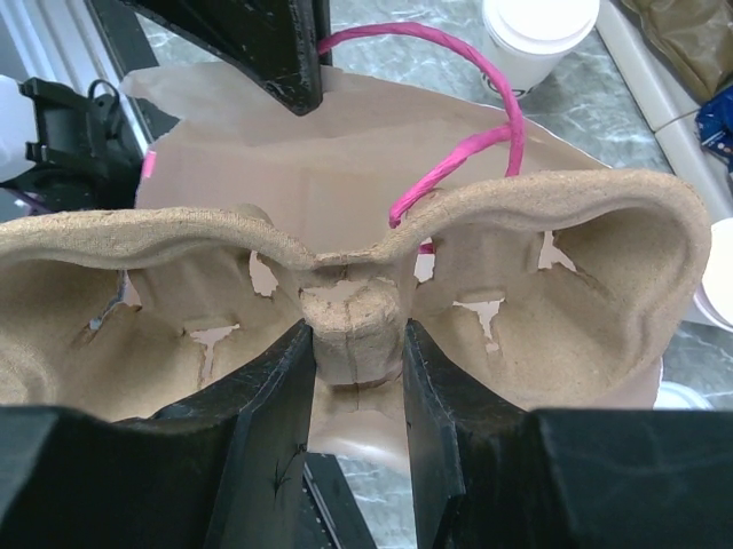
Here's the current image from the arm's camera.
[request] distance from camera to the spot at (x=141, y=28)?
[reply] The camera is 50 cm from the spot at (x=141, y=28).
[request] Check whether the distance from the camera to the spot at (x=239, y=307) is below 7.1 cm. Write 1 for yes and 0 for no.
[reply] 0
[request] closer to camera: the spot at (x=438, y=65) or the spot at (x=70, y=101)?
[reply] The spot at (x=70, y=101) is closest.
